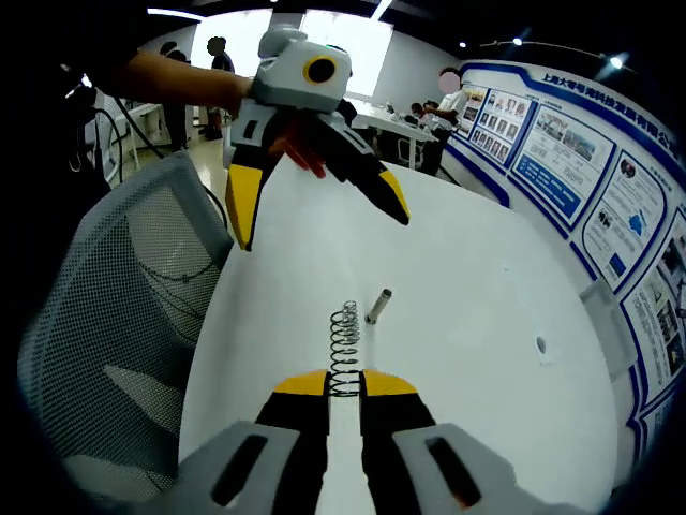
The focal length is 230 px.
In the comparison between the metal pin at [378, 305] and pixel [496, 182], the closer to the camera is the metal pin at [378, 305].
